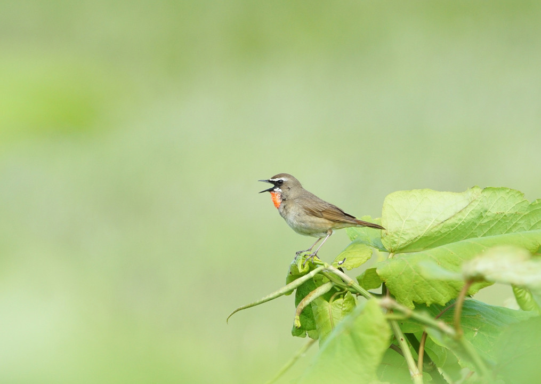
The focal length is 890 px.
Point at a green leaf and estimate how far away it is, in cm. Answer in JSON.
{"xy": [478, 326], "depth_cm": 114.1}
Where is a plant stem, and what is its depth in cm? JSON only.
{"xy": [460, 307], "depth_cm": 83.3}
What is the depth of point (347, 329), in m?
0.88
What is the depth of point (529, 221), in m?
1.16
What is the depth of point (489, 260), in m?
0.79
